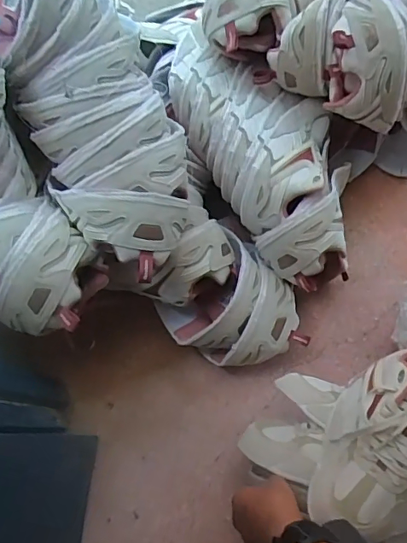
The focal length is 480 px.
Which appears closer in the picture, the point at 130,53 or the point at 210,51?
the point at 130,53

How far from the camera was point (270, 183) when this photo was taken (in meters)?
0.616

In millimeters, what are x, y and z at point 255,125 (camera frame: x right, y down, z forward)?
(72, -201, 665)

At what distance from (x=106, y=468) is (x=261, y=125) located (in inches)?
20.65

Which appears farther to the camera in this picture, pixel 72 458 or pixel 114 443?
pixel 114 443

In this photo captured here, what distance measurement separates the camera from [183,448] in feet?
2.217

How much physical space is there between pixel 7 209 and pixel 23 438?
262mm

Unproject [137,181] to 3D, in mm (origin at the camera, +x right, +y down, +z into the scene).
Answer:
(-75, -103, 557)

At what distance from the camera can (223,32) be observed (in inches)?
26.13

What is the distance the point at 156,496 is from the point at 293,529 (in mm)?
303

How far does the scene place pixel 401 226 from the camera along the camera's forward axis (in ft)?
2.477

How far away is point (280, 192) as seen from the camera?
611mm

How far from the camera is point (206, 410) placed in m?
0.691

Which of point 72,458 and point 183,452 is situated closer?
point 72,458

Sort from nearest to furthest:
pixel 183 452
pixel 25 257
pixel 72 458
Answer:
1. pixel 25 257
2. pixel 72 458
3. pixel 183 452

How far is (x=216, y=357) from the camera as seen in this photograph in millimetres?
688

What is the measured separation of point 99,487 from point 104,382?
14.5cm

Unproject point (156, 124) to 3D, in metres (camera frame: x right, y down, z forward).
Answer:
(-0.056, -0.177, 0.586)

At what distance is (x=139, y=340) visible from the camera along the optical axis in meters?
0.736

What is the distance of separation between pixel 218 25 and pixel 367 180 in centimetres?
33.5

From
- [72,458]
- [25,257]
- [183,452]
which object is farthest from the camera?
[183,452]

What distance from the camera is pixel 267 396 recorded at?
2.234ft

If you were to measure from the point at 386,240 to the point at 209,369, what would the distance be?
13.59 inches
